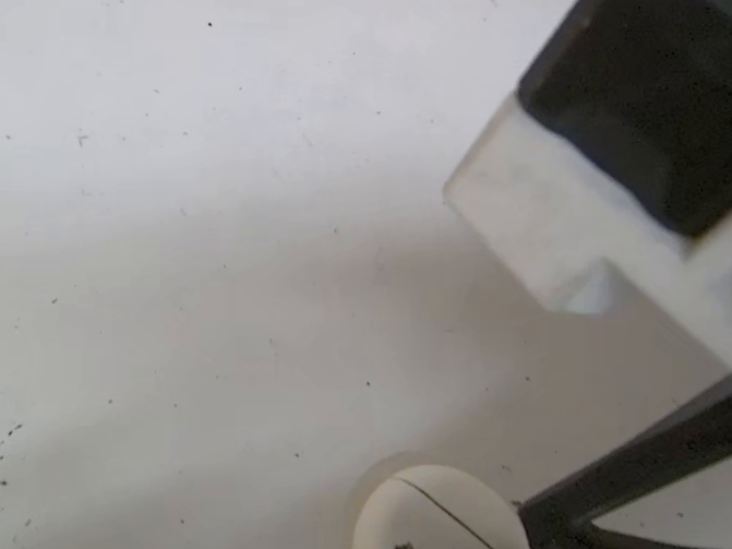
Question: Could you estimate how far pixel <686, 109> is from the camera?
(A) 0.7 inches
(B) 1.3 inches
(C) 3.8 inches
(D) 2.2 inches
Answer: (C)

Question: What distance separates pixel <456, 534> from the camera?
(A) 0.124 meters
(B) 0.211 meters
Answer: (B)

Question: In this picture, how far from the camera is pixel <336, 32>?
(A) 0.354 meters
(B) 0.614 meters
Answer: (A)

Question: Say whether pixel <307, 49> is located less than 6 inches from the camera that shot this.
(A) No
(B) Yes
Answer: (A)

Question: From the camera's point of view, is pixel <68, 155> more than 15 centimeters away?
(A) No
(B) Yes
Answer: (B)

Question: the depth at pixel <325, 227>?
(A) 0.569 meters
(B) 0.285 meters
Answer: (B)

